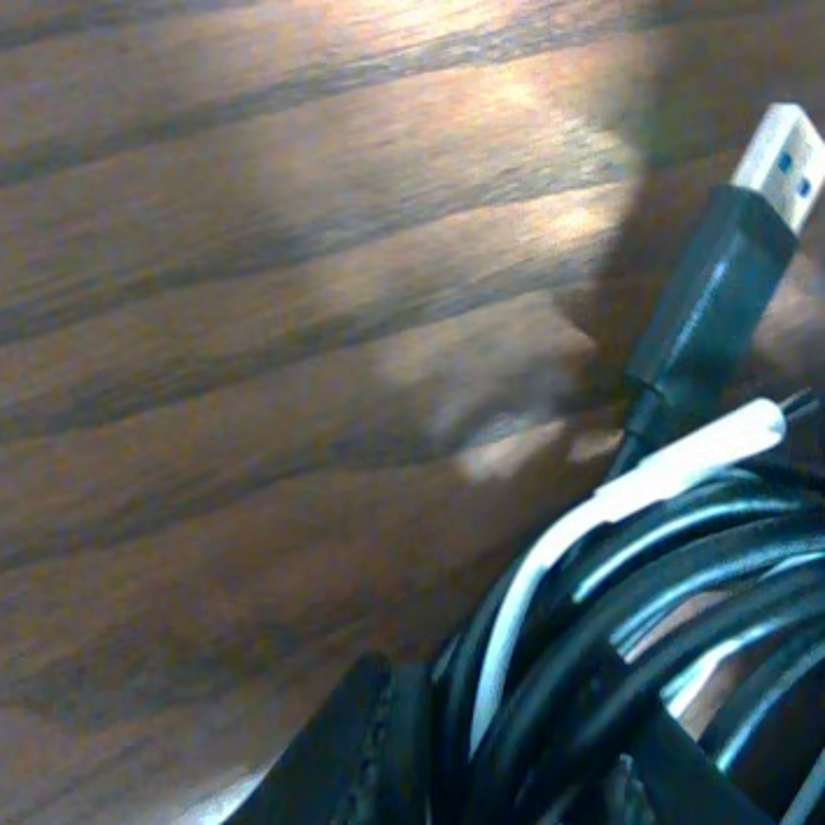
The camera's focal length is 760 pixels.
1. Does pointing the jaws straight at the black plug @ <756, 210> require an upward or a downward shift in the gripper camera image?
Up
2. Can you tell how far the black plug @ <756, 210> is from the camera?
Approximately 9.8 centimetres
3. Give the lateral move that would center the gripper on the black plug @ <756, 210>.
Right 3.7 centimetres
